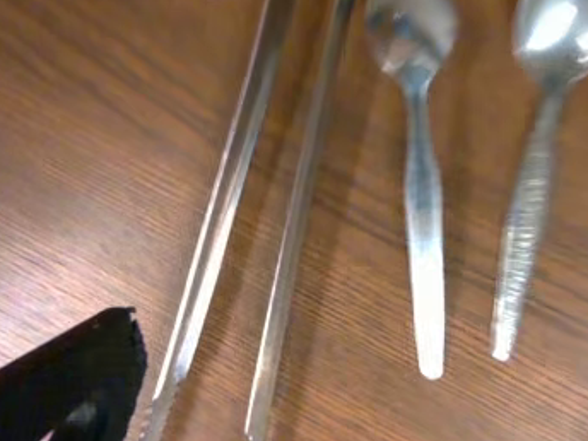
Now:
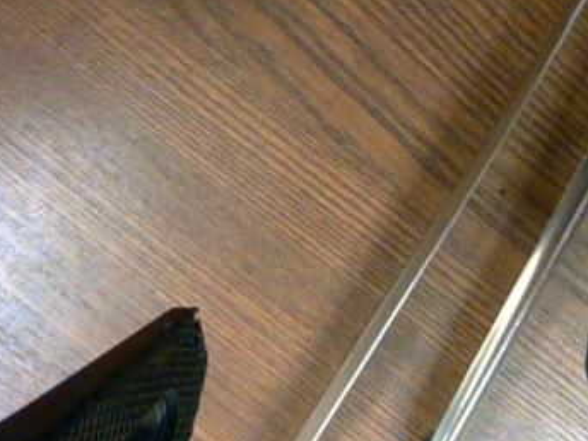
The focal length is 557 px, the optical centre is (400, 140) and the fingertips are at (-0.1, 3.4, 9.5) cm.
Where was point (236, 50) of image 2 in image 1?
[70, 86]
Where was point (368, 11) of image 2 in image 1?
[153, 39]
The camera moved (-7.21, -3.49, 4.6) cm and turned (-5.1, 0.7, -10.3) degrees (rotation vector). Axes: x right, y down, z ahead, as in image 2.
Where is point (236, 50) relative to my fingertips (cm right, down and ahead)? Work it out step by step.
Match in image 1: (70, 86)
Lens distortion: small
With the camera's turn undone = (70, 86) rotated by (5.1, -0.7, 10.3) degrees = (75, -26)
Parallax in x = 75 − 236 = -161 px
Pixels from centre = 75 − 400 = -325 px
Depth = (focal length × move right − pixels from centre × move ahead) ÷ parallax = (557 × (-7.21) − (-325) × 4.6) ÷ (-161) = (-4015.97 − (-1495)) ÷ (-161) = -2520.97 ÷ (-161) = 15.7 cm
Right of the camera = (x − centre x) × depth ÷ focal length = (236 − 400) × 15.7 ÷ 557 = -4.6 cm
Down from the camera = (y − centre y) × depth ÷ focal length = (50 − 140) × 15.7 ÷ 557 = -2.5 cm
Offset = (right, down, depth) − fingertips = (-4.6, -2.5, 15.7) − (-0.1, 3.4, 9.5) = (-4.5, -5.9, 6.2) cm
Between the fingers? no
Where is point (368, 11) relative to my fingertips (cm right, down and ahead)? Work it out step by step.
Match in image 1: (153, 39)
Lens distortion: small
With the camera's turn undone = (153, 39) rotated by (5.1, -0.7, 10.3) degrees = (166, -59)
Parallax in x = 166 − 368 = -202 px
Pixels from centre = 166 − 400 = -234 px
Depth = (focal length × move right − pixels from centre × move ahead) ÷ parallax = (557 × (-7.21) − (-234) × 4.6) ÷ (-202) = (-4015.97 − (-1076.4)) ÷ (-202) = -2939.57 ÷ (-202) = 14.6 cm
Right of the camera = (x − centre x) × depth ÷ focal length = (368 − 400) × 14.6 ÷ 557 = -0.8 cm
Down from the camera = (y − centre y) × depth ÷ focal length = (11 − 140) × 14.6 ÷ 557 = -3.4 cm
Offset = (right, down, depth) − fingertips = (-0.8, -3.4, 14.6) − (-0.1, 3.4, 9.5) = (-0.7, -6.8, 5.1) cm
Between the fingers? no
